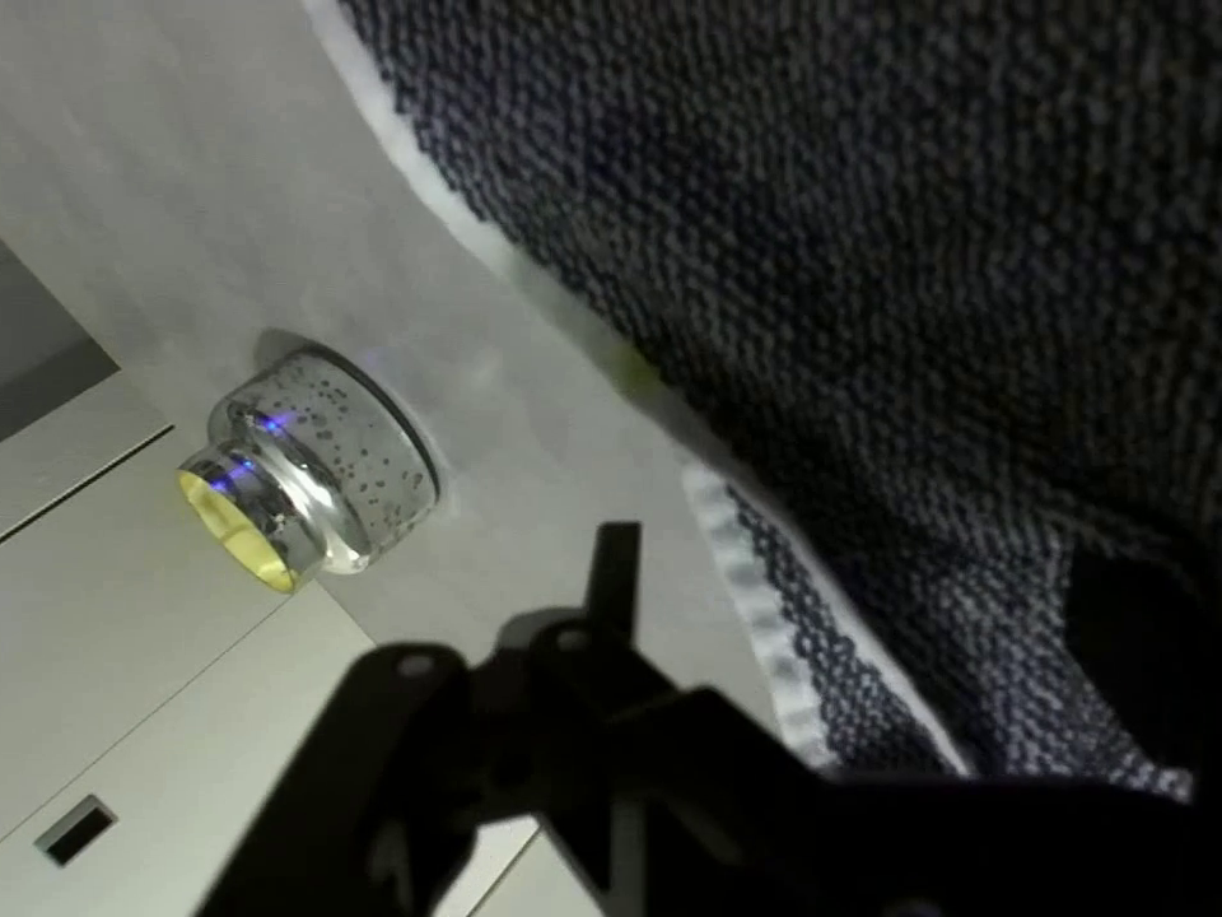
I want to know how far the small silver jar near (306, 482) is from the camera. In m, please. 0.323 m
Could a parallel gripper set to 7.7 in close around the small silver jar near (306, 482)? yes
